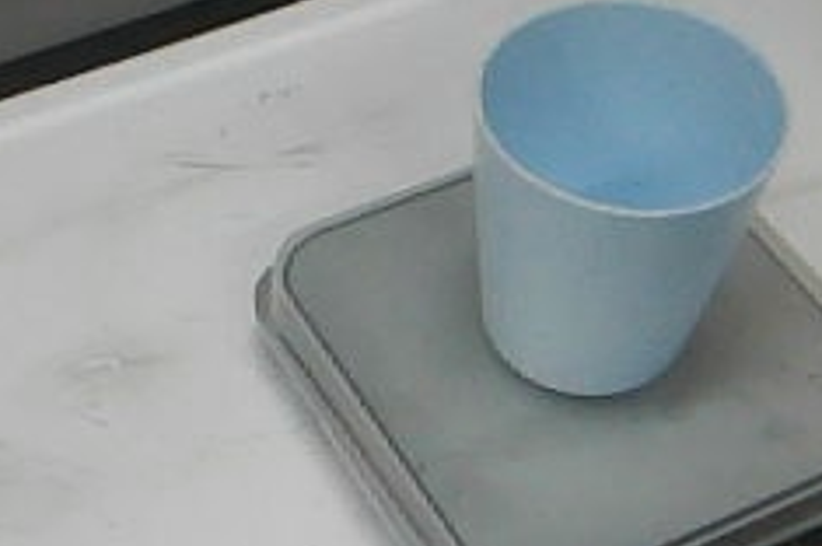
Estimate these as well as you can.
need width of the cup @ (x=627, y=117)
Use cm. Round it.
I'd estimate 7cm.
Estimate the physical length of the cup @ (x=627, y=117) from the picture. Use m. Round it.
Roughly 0.10m.
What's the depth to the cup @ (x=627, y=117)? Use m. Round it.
0.44m or so.
